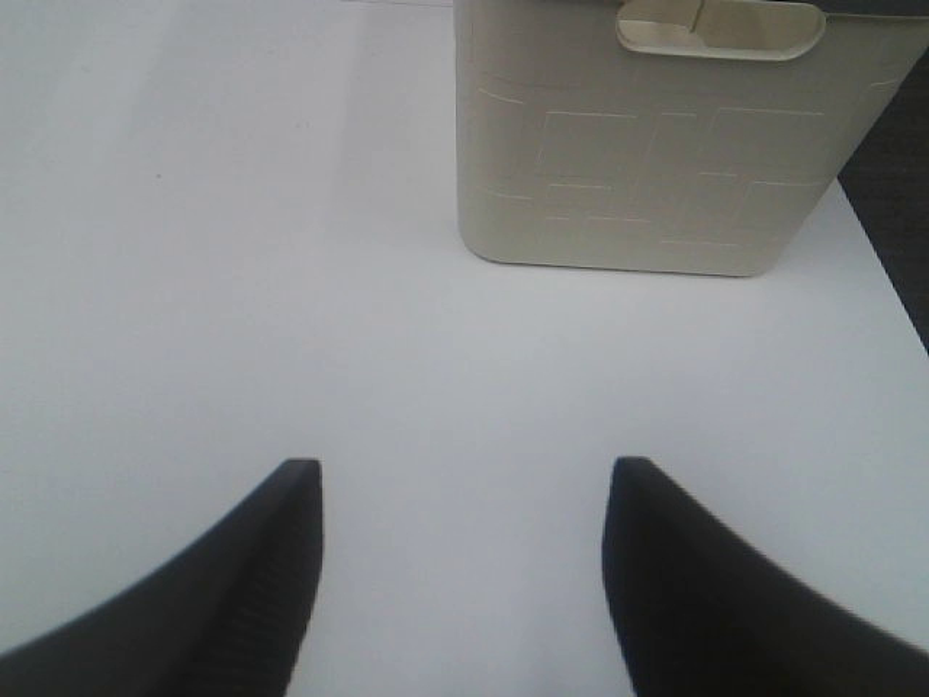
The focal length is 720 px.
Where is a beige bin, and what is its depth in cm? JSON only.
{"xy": [653, 138], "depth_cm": 36.1}
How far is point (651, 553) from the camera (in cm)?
9.9
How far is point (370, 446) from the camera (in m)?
0.378
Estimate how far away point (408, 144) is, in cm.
51.8
